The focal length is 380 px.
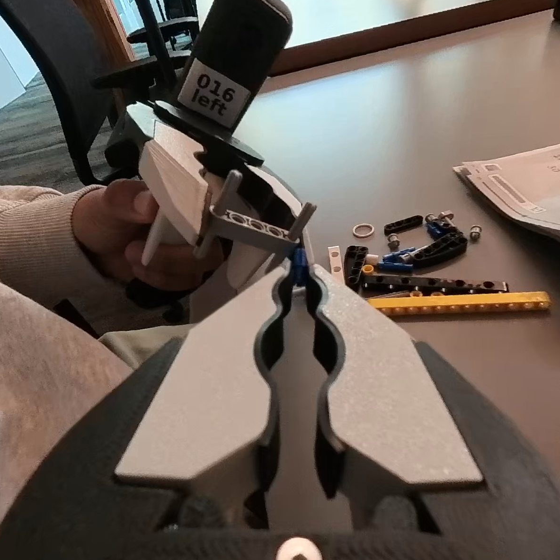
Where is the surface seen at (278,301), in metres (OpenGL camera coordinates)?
(0.000, -0.007, -0.111)

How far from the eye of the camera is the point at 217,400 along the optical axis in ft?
0.254

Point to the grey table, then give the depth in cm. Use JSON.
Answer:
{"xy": [413, 120], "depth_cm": 42.7}

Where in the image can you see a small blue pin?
[298, 263]

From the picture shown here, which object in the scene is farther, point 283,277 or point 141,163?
point 141,163

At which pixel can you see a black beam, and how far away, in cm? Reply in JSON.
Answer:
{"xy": [433, 282], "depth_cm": 23.5}

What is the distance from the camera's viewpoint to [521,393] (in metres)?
0.177

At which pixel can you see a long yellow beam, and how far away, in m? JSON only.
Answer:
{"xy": [462, 302], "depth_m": 0.215}

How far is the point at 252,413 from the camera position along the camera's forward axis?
0.242 feet

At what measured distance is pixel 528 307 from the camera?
0.209 meters

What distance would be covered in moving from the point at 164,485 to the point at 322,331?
0.054 metres

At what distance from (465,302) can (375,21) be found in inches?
25.54

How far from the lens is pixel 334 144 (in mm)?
422

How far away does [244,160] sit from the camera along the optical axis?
9.20 inches

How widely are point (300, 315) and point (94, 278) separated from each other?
0.482ft

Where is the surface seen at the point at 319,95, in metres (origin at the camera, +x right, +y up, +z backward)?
(0.058, 0.254, -0.545)

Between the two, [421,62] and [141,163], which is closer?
[141,163]

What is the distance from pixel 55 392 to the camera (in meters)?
0.189

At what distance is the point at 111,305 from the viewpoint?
1.292 metres

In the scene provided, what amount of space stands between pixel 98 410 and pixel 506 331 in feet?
0.677

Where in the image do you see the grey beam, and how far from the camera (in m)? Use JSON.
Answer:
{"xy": [258, 227], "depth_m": 0.157}
